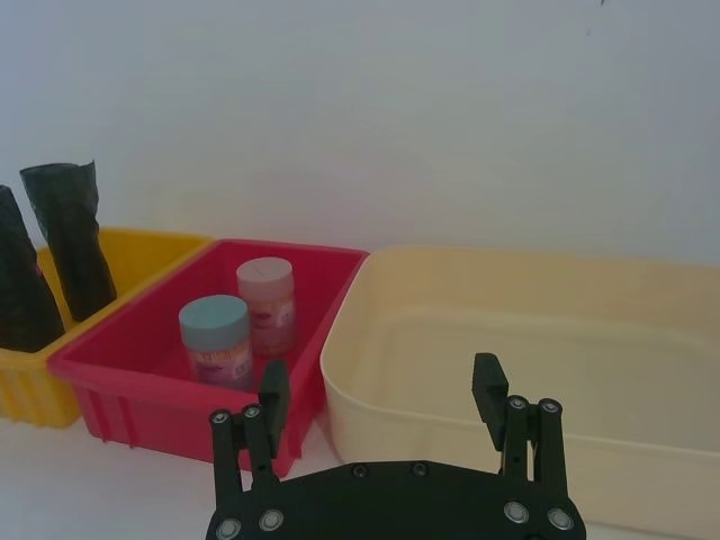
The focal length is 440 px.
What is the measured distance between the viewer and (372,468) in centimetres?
11.2

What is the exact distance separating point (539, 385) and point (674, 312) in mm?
160

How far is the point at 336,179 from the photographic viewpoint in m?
0.485

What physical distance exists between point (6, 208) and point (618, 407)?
48.2 centimetres

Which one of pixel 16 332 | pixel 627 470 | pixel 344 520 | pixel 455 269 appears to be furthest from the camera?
pixel 455 269

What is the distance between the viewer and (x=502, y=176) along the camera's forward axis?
1.456 feet

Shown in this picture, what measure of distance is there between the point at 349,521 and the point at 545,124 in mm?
407

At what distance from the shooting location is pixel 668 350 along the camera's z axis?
15.42 inches

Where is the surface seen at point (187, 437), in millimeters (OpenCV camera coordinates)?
(-119, 114, 299)

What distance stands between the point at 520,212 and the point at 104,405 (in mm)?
405

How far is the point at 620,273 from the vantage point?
0.406 meters

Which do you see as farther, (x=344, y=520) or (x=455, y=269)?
(x=455, y=269)

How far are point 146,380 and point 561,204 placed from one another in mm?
399

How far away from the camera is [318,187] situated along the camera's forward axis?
1.622 feet

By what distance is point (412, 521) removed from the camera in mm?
98

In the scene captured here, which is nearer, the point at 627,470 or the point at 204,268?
the point at 627,470

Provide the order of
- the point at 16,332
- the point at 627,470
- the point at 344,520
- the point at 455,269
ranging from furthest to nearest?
the point at 455,269, the point at 16,332, the point at 627,470, the point at 344,520

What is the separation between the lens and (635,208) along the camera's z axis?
1.406 feet

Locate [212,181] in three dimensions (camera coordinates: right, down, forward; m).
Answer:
(-0.177, -0.104, 0.520)

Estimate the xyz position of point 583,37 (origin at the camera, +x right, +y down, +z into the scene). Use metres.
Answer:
(0.186, -0.196, 0.369)

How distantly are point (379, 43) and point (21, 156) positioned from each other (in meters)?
0.481

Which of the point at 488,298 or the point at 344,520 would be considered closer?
the point at 344,520

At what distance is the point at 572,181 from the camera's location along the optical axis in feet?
1.413
